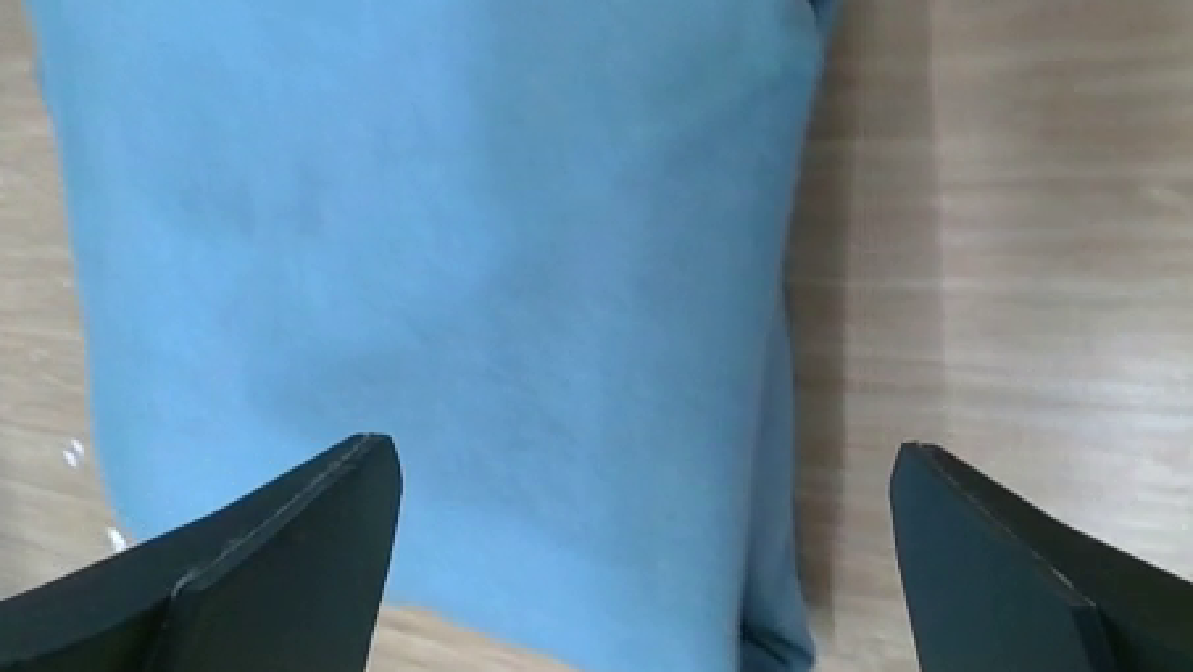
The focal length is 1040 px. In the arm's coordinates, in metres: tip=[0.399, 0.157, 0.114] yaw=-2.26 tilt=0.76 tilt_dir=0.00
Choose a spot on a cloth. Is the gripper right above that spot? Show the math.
Cloth: pixel (427, 75)
Where the gripper would land: (870, 304)
Error right in the picture: about -0.084 m
Error up in the picture: about 0.049 m
Picture right, in the arm's axes = (cos(yaw), sin(yaw)) = (cos(-2.26), sin(-2.26)) = (-0.636, -0.772)
Picture up, in the arm's axes = (-sin(yaw), cos(yaw)) = (0.772, -0.636)
Move = error right * picture right + error up * picture up = -0.084 * (-0.636, -0.772) + 0.049 * (0.772, -0.636) = (0.091, 0.034) m
New position = tip + move = (0.399, 0.157) + (0.091, 0.034) = (0.490, 0.191) m
Distance to move = sqrt(0.091^2 + 0.034^2) = 0.097 m
Lined up (within 0.02 m)? 0.097 >= 0.02, so no
